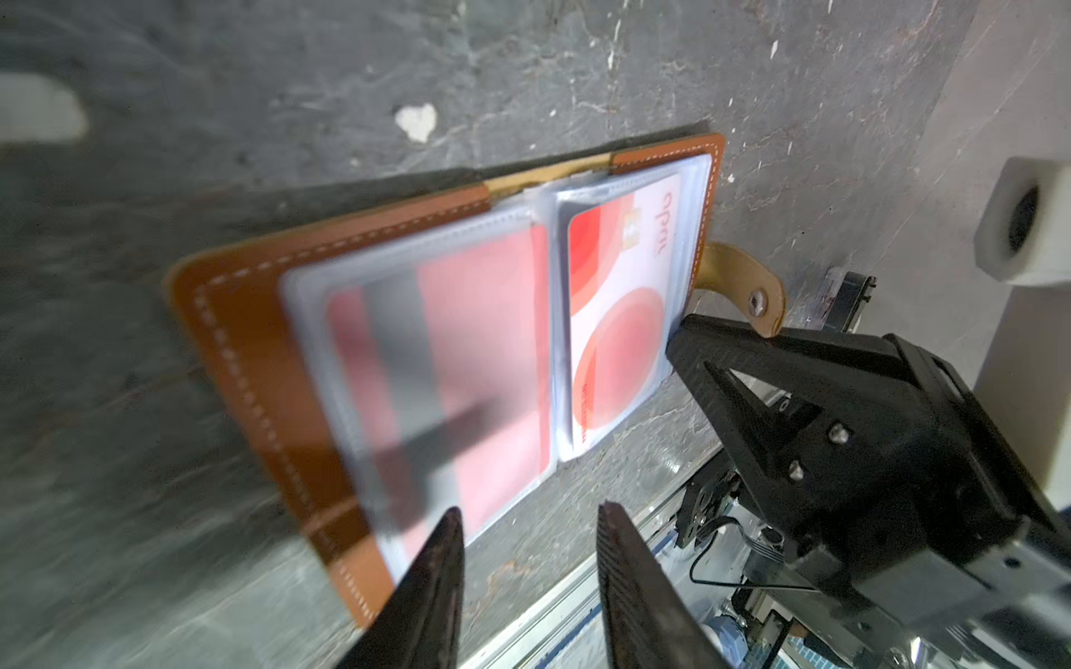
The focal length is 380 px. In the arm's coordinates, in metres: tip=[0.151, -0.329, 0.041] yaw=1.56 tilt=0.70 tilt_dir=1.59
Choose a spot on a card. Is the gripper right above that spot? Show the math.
Card: at (622, 233)
Where the gripper would land: (479, 473)
Offset right in the image ≈ 0.053 m
Offset up in the image ≈ 0.060 m
Image right, in the arm's axes = (cos(yaw), sin(yaw)) = (cos(1.56), sin(1.56)) = (0.011, 1.000)
Image up, in the arm's axes = (-sin(yaw), cos(yaw)) = (-1.000, 0.011)
Move = offset right × image right + offset up × image up = 0.053 × (0.011, 1.000) + 0.060 × (-1.000, 0.011) = (-0.059, 0.054) m
Goal = tip + move = (0.151, -0.329) + (-0.059, 0.054) = (0.092, -0.275) m
Length of the move = √((-0.059)² + 0.054²) = 0.080 m
Lined up (within 0.02 m)? 0.080 ≥ 0.02, so no
